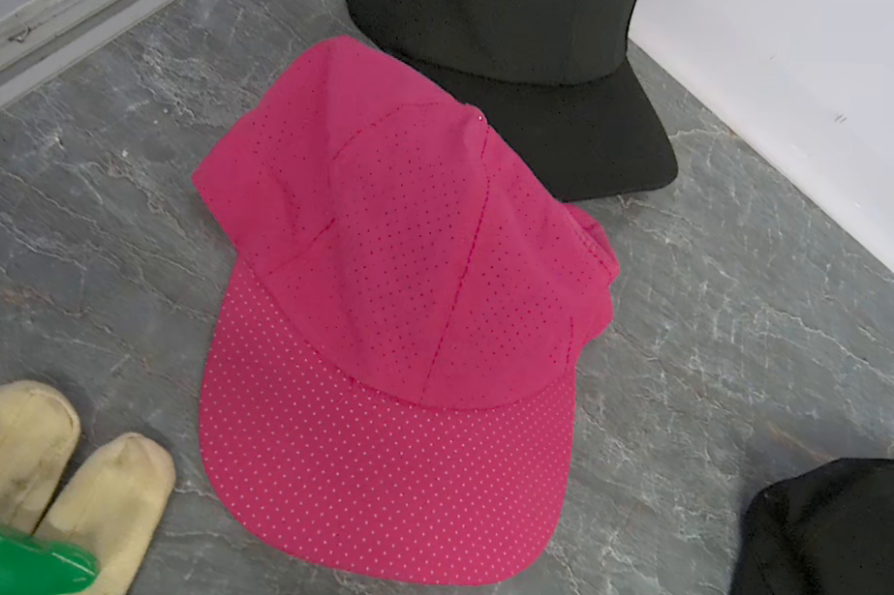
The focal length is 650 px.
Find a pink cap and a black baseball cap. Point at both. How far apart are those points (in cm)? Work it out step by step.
Pink cap: pixel (414, 311), depth ≈ 28.8 cm
Black baseball cap: pixel (878, 552), depth ≈ 31.2 cm
Gap across the image ≈ 24.4 cm
Depth gap = 31.2 - 28.8 = 2.4 cm
Total distance = √(gap across the image² + depth gap²) = √(24.4² + 2.4²) = 24.5 cm
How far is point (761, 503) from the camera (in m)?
0.348
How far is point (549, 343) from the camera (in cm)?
31.1
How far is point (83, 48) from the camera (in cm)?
31.8
